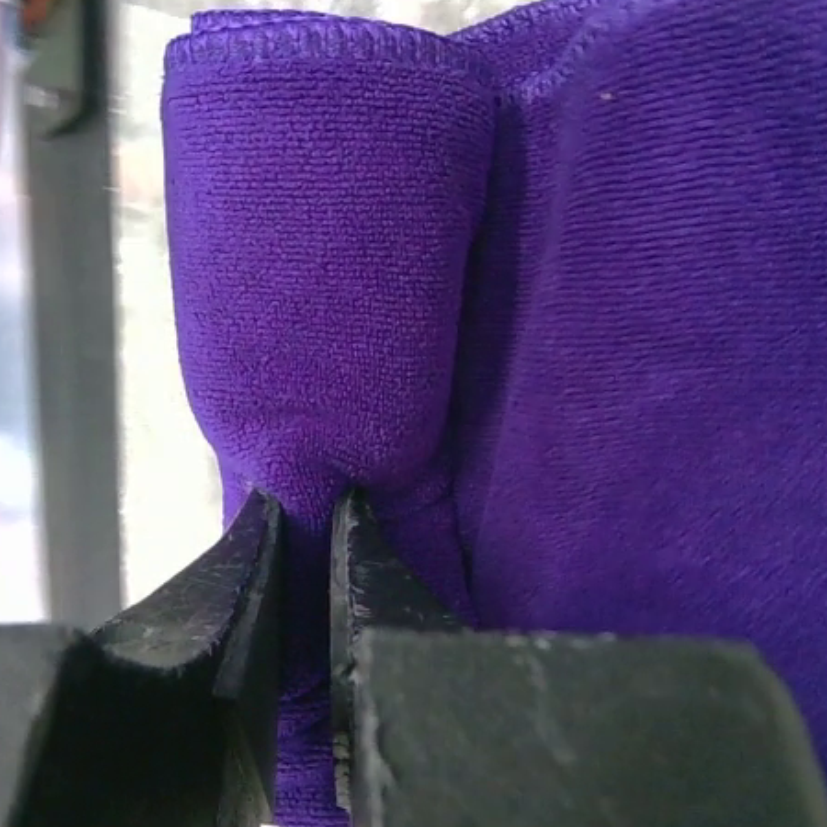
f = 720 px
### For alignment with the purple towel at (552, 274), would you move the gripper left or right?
right

